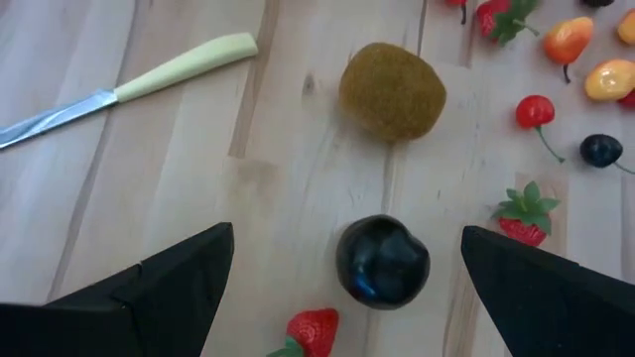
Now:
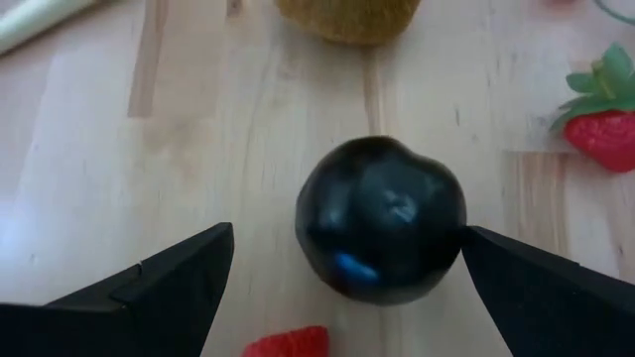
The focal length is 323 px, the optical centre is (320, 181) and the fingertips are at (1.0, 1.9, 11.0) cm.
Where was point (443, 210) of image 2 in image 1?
[415, 267]
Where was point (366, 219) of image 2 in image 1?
[378, 266]
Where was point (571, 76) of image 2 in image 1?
[509, 190]
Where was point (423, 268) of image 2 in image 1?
[400, 294]
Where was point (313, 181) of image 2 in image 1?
[354, 237]
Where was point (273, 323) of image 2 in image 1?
[308, 303]
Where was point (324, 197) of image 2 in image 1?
[359, 248]
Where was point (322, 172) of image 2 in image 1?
[359, 233]
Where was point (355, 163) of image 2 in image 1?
[379, 234]
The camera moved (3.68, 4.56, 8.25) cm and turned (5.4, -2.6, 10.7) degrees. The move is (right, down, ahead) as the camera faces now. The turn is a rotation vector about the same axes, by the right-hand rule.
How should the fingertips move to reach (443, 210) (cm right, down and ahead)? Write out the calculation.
Same point in image 1: (415, 267)
Lens distortion: small
Without the rotation = (415, 267) rotated by (-5.4, 2.6, -10.7) degrees = (452, 280)
Parallax in y = 280 - 210 = 70 px
Pixels from centre = 280 - 181 = 99 px
Depth = (focal length · move down - pixels from centre · move ahead) / parallax = (323 · 4.56 - 99 · 8.25) / 70 = (1472.88 - 816.75) / 70 = 656.13 / 70 = 9.4 cm
Right of the camera = (x - centre x) · depth / focal length = (443 - 320) · 9.4 / 323 = 3.6 cm
Down from the camera = (y - centre y) · depth / focal length = (210 - 181) · 9.4 / 323 = 0.8 cm
Offset = (right, down, depth) - fingertips = (3.6, 0.8, 9.4) - (1.0, 1.9, 11.0) = (2.6, -1.1, -1.6) cm
Between the fingers? maybe
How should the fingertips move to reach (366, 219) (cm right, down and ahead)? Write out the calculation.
Same point in image 1: (378, 266)
Lens distortion: small
Without the rotation = (378, 266) rotated by (-5.4, 2.6, -10.7) degrees = (413, 286)
Parallax in y = 286 - 219 = 67 px
Pixels from centre = 286 - 181 = 105 px
Depth = (focal length · move down - pixels from centre · move ahead) / parallax = (323 · 4.56 - 105 · 8.25) / 67 = (1472.88 - 866.25) / 67 = 606.63 / 67 = 9.1 cm
Right of the camera = (x - centre x) · depth / focal length = (366 - 320) · 9.1 / 323 = 1.3 cm
Down from the camera = (y - centre y) · depth / focal length = (219 - 181) · 9.1 / 323 = 1.1 cm
Offset = (right, down, depth) - fingertips = (1.3, 1.1, 9.1) - (1.0, 1.9, 11.0) = (0.3, -0.8, -1.9) cm
Between the fingers? maybe
